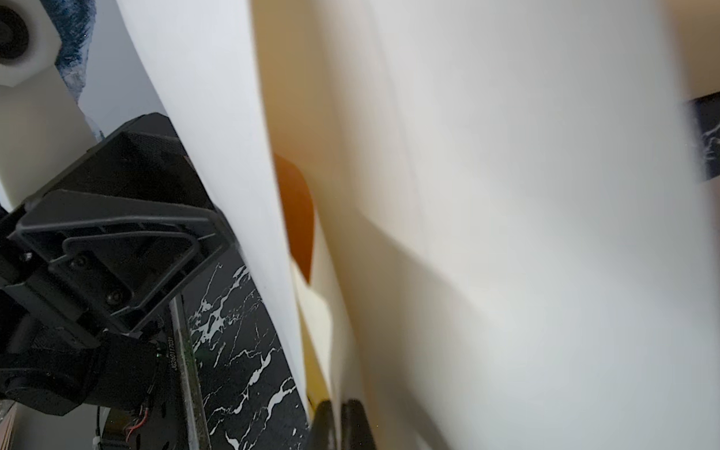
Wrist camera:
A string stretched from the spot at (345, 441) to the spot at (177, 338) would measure 41.0 cm.
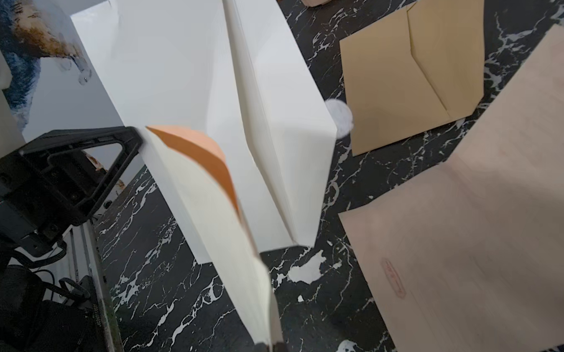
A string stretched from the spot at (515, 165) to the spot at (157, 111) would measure 25.2 cm.
